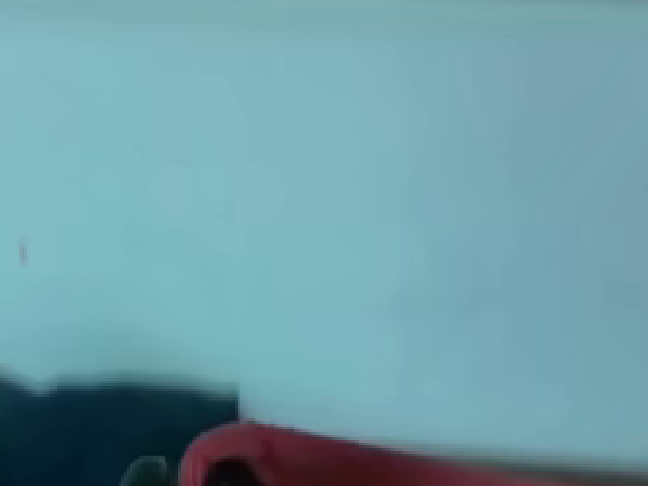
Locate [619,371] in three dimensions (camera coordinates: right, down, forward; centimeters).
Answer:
(20.6, 9.0, 66.6)

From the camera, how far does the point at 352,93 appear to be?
0.548 meters

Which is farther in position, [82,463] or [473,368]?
[473,368]

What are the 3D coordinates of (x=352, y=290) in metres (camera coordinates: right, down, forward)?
(0.017, 0.033, 0.631)

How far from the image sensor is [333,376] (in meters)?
0.675

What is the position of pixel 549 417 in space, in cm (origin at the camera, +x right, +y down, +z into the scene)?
(16.3, 12.8, 69.1)

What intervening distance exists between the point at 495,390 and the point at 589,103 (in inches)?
9.15

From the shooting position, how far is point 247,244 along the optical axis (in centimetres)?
61.0

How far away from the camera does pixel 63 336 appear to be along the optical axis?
0.659m

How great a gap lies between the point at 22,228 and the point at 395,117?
27.2cm

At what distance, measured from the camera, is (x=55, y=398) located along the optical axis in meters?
0.594

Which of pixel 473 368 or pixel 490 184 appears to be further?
pixel 473 368

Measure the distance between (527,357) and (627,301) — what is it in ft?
0.259

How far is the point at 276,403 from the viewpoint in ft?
2.271

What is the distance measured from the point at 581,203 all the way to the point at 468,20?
147mm

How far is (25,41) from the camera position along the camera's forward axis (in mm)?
528

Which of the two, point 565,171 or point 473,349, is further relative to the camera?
point 473,349

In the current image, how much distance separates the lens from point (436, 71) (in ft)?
1.775

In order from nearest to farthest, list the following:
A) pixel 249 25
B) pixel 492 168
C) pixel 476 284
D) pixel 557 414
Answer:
pixel 249 25 < pixel 492 168 < pixel 476 284 < pixel 557 414

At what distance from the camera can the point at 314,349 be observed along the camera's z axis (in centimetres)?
66.0

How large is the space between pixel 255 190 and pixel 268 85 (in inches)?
3.02

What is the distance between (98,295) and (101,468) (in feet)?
0.448

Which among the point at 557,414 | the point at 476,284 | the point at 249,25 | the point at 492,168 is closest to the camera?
the point at 249,25
